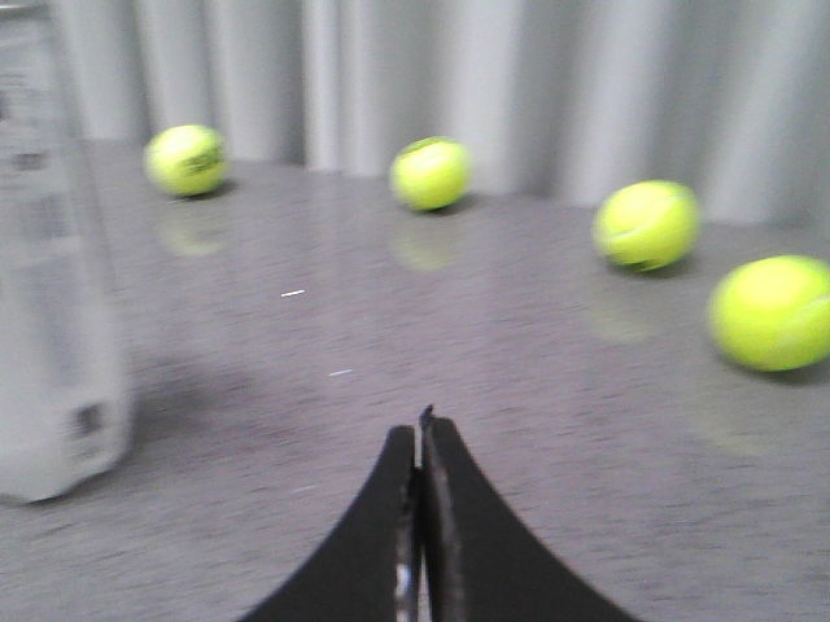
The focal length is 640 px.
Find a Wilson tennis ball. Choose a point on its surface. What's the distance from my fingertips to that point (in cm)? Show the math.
Where the fingertips would meet: at (427, 471), depth ≈ 11.7 cm
Wilson tennis ball: at (186, 165), depth ≈ 61.5 cm
Ahead = object depth − fingertip depth = 61.5 − 11.7 = 49.8 cm
Right of the fingertips ≈ -21.8 cm
Down from the fingertips ≈ -15.7 cm
Total distance = √(ahead² + right² + down²) = √(49.8² + (-21.8)² + (-15.7)²) = 56.6 cm
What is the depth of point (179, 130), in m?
0.625
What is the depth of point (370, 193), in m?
0.661
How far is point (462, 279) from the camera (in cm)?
49.4
